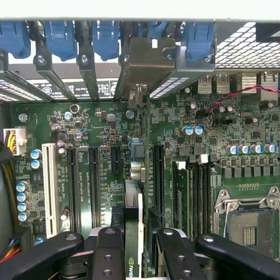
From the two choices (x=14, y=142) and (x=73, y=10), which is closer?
(x=73, y=10)

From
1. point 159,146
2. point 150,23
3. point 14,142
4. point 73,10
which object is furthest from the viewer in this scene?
point 159,146

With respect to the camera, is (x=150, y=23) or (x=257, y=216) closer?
(x=150, y=23)

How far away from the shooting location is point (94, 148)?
218mm

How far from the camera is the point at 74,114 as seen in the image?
214 mm

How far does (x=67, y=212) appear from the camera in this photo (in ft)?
0.70

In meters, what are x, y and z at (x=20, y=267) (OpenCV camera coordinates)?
(-0.040, 0.043, 0.074)

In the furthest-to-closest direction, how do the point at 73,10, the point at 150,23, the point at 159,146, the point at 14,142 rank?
the point at 159,146 > the point at 14,142 > the point at 150,23 > the point at 73,10

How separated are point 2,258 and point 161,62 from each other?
184mm

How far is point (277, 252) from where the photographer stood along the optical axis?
0.25 metres

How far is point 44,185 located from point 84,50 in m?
0.15

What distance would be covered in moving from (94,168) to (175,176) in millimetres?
79

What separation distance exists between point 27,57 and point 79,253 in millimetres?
90

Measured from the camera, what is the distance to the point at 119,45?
10.5cm

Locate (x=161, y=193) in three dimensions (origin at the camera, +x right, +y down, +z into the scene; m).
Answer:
(0.021, 0.052, 0.226)

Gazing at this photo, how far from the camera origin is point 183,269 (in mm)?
75

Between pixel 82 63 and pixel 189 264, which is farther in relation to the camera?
pixel 82 63

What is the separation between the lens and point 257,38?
0.342ft

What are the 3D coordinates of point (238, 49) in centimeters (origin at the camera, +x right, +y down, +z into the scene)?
(6.3, -5.8, 15.1)

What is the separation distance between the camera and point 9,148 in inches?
6.86

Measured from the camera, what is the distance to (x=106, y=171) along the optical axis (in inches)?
8.67

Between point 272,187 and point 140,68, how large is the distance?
0.21 m

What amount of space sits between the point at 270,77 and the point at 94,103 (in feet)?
0.53
